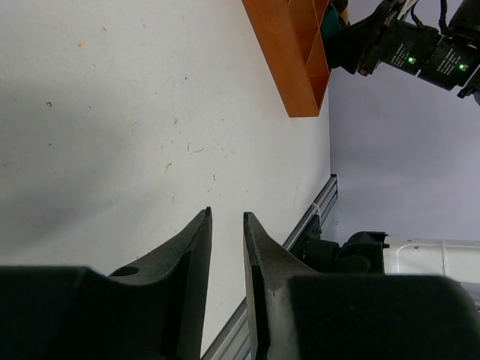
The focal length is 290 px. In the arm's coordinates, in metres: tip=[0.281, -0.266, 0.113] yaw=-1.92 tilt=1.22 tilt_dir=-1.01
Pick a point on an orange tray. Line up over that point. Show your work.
Orange tray: pixel (286, 25)
Going straight down, the gripper lands at: (103, 202)
Offset right in the image ≈ 0.197 m
Offset up in the image ≈ 0.189 m
Image right, in the arm's axes = (cos(yaw), sin(yaw)) = (cos(-1.92), sin(-1.92)) = (-0.342, -0.940)
Image up, in the arm's axes = (-sin(yaw), cos(yaw)) = (0.940, -0.342)
Move = offset right × image right + offset up × image up = 0.197 × (-0.342, -0.940) + 0.189 × (0.940, -0.342) = (0.110, -0.250) m
New position = tip + move = (0.281, -0.266) + (0.110, -0.250) = (0.391, -0.516) m
Distance to move = √(0.110² + (-0.250)²) = 0.273 m
Lined up to begin with (within 0.02 m)? 0.273 ≥ 0.02, so no
